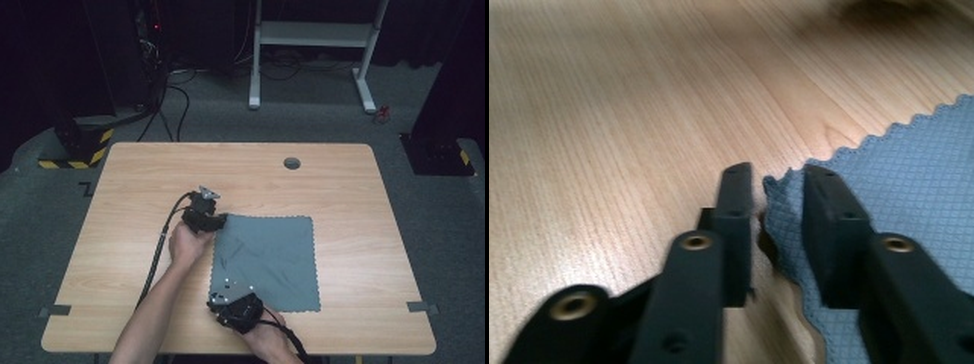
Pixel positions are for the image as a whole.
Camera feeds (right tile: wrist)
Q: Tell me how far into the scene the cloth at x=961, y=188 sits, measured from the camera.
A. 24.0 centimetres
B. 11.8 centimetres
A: B.
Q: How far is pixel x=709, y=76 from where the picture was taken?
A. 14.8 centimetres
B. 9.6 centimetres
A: A.
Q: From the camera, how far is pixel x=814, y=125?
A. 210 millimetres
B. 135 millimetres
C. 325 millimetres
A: B.
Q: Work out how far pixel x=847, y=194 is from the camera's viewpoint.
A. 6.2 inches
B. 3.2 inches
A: B.
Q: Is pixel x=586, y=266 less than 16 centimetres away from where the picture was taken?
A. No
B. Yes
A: B.
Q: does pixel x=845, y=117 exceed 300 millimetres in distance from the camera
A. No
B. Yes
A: A.
